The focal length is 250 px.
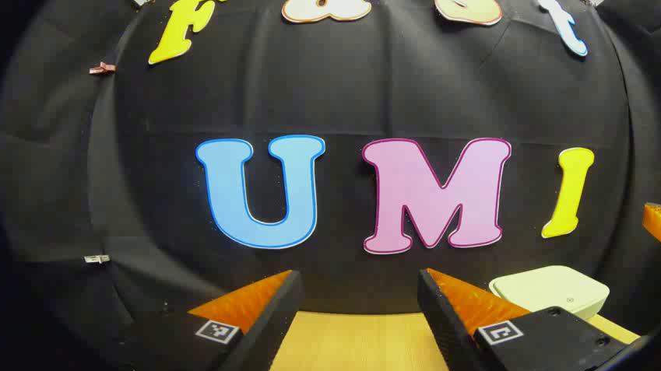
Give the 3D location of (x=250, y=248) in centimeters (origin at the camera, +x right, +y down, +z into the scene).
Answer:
(-21.4, 19.2, 62.1)

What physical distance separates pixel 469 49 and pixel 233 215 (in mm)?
764

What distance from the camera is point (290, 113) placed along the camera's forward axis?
54.2 centimetres

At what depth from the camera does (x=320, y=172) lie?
56.2 cm

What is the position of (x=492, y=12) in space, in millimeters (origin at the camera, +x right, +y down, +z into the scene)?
(431, -533, 408)

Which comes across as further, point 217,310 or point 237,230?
point 237,230

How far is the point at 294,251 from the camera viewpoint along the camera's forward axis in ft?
1.999

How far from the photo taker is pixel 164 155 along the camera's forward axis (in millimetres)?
594

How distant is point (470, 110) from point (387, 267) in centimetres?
48.8

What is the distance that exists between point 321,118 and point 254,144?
0.173 meters

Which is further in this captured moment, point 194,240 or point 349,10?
point 194,240

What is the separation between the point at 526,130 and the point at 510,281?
16.18 inches

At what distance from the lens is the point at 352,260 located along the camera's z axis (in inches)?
23.57

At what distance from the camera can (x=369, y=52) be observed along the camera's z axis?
1.616ft

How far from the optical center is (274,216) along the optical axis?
0.589 metres

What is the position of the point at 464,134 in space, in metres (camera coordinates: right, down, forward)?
(0.310, -0.131, 0.506)

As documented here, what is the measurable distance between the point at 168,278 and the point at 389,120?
869 mm

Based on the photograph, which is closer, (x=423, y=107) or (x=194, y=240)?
(x=423, y=107)

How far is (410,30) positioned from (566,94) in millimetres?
464

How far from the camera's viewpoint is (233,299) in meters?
0.102

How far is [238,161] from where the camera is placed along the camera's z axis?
1.884 ft
